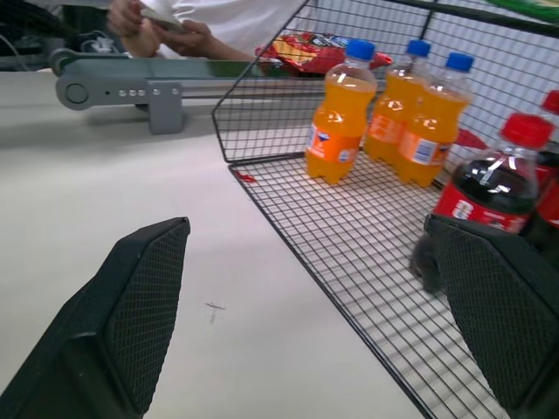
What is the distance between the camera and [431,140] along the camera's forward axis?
415mm

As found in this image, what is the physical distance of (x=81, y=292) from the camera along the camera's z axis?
0.199ft

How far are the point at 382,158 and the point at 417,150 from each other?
0.075 metres

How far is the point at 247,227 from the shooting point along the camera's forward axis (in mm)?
339

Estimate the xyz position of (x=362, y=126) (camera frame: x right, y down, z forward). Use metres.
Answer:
(0.096, -0.096, 0.390)

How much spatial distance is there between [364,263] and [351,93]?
0.178m

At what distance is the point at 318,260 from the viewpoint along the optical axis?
12.62 inches

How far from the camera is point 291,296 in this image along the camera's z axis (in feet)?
0.922

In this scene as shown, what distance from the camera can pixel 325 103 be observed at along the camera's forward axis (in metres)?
0.388

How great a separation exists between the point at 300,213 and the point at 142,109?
305 millimetres

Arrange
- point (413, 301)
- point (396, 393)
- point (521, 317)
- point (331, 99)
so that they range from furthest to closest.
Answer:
point (331, 99), point (413, 301), point (396, 393), point (521, 317)

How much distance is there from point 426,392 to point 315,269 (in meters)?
0.124

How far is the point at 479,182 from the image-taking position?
0.258 meters

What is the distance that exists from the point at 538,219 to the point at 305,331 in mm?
241

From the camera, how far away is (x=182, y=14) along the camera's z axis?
0.889 meters

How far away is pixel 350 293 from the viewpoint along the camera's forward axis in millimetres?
296

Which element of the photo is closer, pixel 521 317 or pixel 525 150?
pixel 521 317

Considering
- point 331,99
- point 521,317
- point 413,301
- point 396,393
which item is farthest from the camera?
point 331,99

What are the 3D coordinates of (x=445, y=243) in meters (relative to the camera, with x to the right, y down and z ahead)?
(0.045, 0.009, 0.092)

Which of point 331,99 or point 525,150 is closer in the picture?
point 525,150

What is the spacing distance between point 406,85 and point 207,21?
698 millimetres

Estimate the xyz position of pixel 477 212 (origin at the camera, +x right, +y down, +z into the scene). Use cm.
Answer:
(15.2, 0.1, 26.1)

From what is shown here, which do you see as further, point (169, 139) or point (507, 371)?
point (169, 139)
